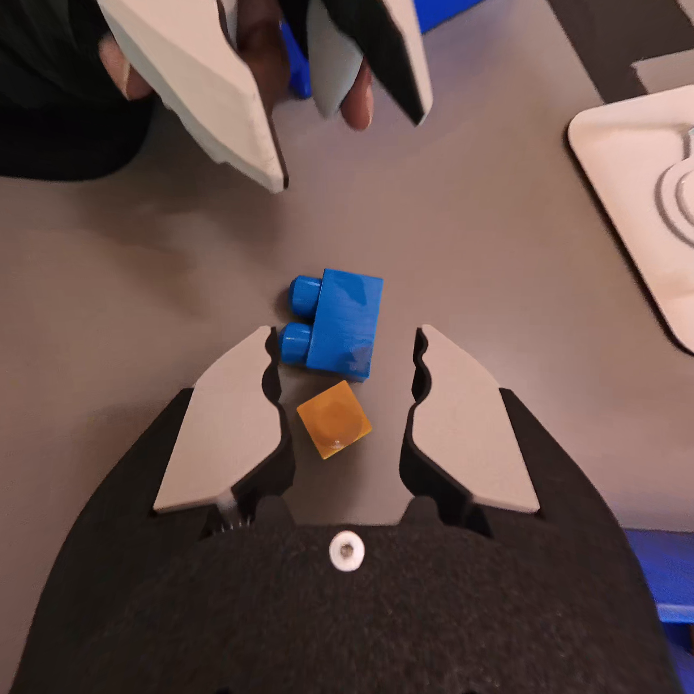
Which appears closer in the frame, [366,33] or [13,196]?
[366,33]

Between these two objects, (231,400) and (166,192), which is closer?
(231,400)

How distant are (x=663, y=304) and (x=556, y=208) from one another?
107 mm

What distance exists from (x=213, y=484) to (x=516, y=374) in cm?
20.8

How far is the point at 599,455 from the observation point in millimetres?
200

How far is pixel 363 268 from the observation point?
0.710 feet

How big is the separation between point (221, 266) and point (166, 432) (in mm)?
163

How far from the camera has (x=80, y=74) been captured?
181 millimetres

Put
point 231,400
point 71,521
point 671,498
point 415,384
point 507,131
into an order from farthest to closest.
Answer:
point 507,131 → point 671,498 → point 71,521 → point 415,384 → point 231,400

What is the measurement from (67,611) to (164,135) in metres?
0.295

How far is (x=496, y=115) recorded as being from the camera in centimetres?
25.1

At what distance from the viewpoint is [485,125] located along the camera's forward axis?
0.248 m

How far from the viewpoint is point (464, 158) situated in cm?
24.1

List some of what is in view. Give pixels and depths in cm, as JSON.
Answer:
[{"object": "smaller orange plastic block", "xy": [333, 418], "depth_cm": 15.9}]

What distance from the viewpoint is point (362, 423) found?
0.159 meters

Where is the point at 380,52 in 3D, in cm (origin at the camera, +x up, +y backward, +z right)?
(9.5, -9.4, 1.1)

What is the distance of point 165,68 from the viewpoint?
72 millimetres

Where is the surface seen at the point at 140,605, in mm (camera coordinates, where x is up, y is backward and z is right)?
(-38, -43, -31)
